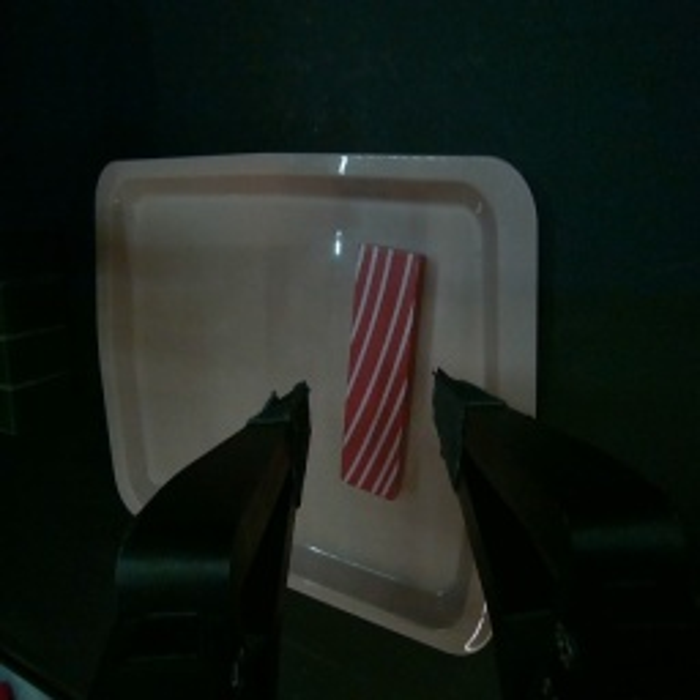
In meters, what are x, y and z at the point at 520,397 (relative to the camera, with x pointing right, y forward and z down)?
(0.056, 0.143, 0.012)

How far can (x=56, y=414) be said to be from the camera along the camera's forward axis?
0.246 meters

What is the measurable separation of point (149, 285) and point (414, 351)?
0.458 feet

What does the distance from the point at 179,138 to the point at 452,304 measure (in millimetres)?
138

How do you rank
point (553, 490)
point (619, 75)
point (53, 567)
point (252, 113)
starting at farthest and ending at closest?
point (53, 567) > point (252, 113) > point (619, 75) > point (553, 490)

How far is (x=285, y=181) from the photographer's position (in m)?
0.174

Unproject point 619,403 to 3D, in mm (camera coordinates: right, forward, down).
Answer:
(83, 133, 13)

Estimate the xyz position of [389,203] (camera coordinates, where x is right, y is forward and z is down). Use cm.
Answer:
(1.4, 15.6, -3.9)

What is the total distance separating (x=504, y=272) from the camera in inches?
5.55

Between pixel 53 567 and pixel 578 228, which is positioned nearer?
pixel 578 228

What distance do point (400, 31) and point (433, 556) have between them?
14.5 centimetres

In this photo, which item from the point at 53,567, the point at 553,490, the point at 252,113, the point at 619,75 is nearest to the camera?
the point at 553,490

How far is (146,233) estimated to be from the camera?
212mm

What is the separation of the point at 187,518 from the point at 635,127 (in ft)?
0.456

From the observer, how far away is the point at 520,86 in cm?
13.3

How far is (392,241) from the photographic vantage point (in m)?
0.158

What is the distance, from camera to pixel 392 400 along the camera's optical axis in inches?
6.31

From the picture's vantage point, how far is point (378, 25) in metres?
0.150

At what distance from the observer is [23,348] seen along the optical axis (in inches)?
8.58

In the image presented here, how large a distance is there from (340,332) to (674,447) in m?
0.114

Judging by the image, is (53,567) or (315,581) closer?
(315,581)

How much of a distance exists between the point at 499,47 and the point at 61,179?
0.233m

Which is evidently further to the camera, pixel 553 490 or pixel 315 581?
pixel 315 581
